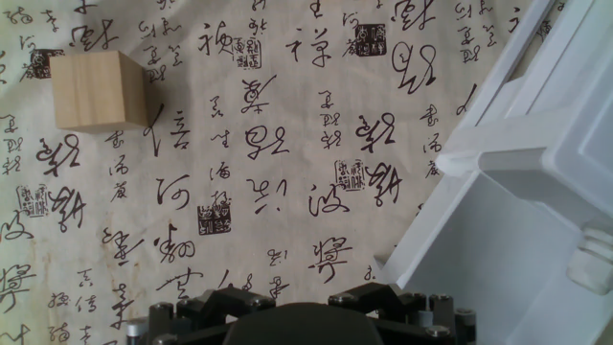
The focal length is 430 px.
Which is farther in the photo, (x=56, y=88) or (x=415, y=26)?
(x=415, y=26)

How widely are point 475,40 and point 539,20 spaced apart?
0.198ft

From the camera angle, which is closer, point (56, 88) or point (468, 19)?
point (56, 88)

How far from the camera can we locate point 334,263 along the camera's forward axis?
41.9 cm

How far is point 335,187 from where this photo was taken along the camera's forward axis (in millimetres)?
422

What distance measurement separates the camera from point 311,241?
41.9 cm

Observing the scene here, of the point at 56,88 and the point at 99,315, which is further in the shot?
the point at 99,315

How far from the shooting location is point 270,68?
0.42m

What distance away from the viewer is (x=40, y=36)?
39.9 cm

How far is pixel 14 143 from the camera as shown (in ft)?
1.34

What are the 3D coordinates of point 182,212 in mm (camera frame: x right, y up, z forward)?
(-122, -42, 416)

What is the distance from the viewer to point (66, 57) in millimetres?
363

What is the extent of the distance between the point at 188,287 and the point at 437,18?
1.174 ft

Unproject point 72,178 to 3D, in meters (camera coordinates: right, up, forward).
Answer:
(-0.226, -0.009, 0.412)

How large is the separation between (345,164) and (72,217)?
0.26 metres

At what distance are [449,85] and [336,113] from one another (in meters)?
0.12

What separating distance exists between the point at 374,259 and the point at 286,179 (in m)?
0.11

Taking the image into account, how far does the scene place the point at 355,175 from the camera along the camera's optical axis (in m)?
0.42

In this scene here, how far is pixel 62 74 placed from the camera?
36.1 cm

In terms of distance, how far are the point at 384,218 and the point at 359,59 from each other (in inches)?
6.25

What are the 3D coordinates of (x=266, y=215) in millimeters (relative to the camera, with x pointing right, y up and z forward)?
(-42, -45, 418)
